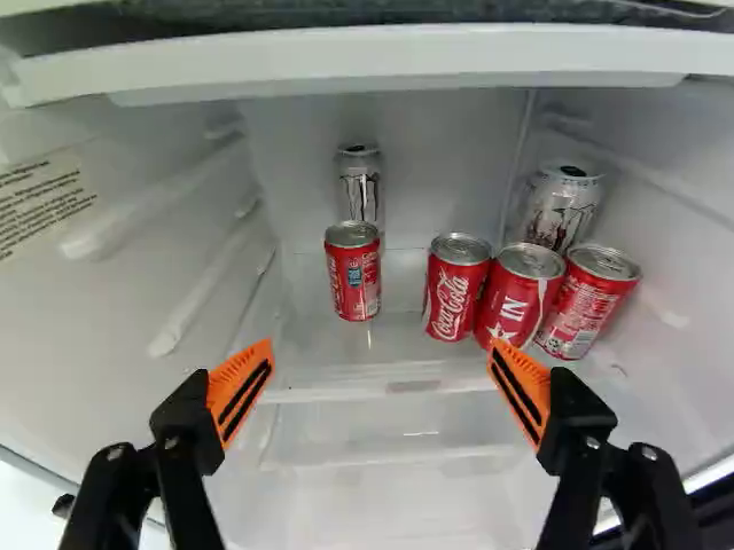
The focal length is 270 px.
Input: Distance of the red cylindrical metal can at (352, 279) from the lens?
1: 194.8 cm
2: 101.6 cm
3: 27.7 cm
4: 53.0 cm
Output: 3: 27.7 cm
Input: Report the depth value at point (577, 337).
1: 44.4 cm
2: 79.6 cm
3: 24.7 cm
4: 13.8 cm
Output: 3: 24.7 cm
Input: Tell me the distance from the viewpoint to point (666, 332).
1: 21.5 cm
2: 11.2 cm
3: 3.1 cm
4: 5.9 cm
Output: 1: 21.5 cm
